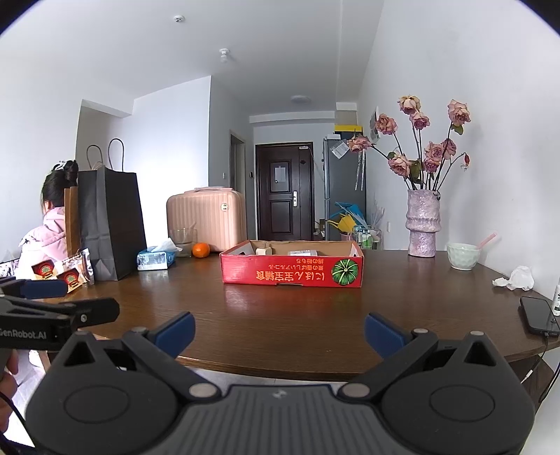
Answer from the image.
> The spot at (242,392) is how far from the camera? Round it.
About 0.05 m.
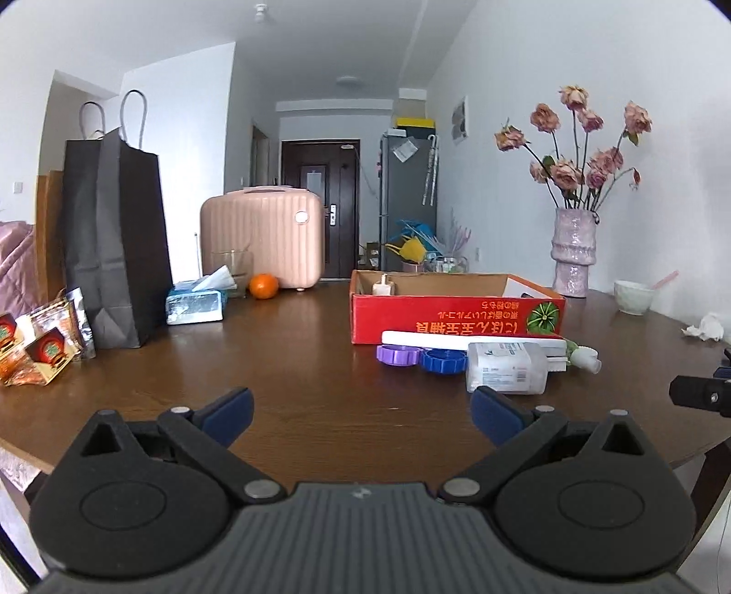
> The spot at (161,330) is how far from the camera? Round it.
About 0.50 m.
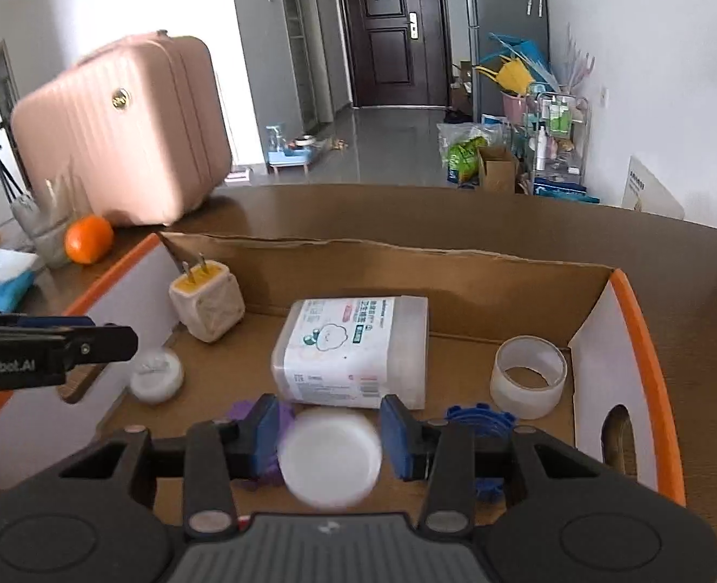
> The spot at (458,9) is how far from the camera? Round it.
About 3.39 m.
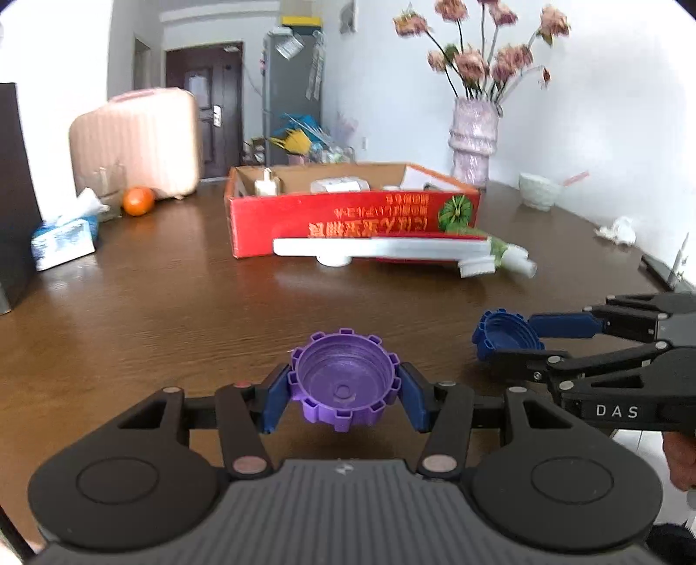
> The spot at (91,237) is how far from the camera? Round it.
About 0.37 m.
